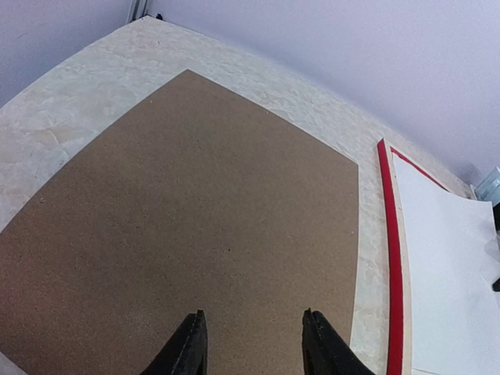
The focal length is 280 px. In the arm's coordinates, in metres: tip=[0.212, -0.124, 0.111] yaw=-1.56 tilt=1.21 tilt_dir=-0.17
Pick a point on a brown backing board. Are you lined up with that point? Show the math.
Brown backing board: pixel (204, 203)
Spot straight below the gripper: (192, 351)
Error right in the image ≈ -0.001 m
Error up in the image ≈ 0.130 m
Image right, in the arm's axes = (cos(yaw), sin(yaw)) = (cos(-1.56), sin(-1.56)) = (0.011, -1.000)
Image up, in the arm's axes = (-sin(yaw), cos(yaw)) = (1.000, 0.011)
Move = error right × image right + error up × image up = -0.001 × (0.011, -1.000) + 0.130 × (1.000, 0.011) = (0.130, 0.002) m
Goal = tip + move = (0.212, -0.124) + (0.130, 0.002) = (0.342, -0.122) m
Length of the move = √(0.130² + 0.002²) = 0.130 m
Lined up (within 0.02 m)? 0.130 ≥ 0.02, so no
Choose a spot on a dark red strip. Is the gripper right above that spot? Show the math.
Dark red strip: pixel (394, 353)
Spot straight below the gripper: (192, 351)
Error right in the image ≈ 0.197 m
Error up in the image ≈ -0.010 m
Image right, in the arm's axes = (cos(yaw), sin(yaw)) = (cos(-1.56), sin(-1.56)) = (0.011, -1.000)
Image up, in the arm's axes = (-sin(yaw), cos(yaw)) = (1.000, 0.011)
Move = error right × image right + error up × image up = 0.197 × (0.011, -1.000) + (-0.010) × (1.000, 0.011) = (-0.008, -0.197) m
Goal = tip + move = (0.212, -0.124) + (-0.008, -0.197) = (0.204, -0.321) m
Length of the move = √((-0.008)² + (-0.197)²) = 0.197 m
Lined up (within 0.02 m)? 0.197 ≥ 0.02, so no
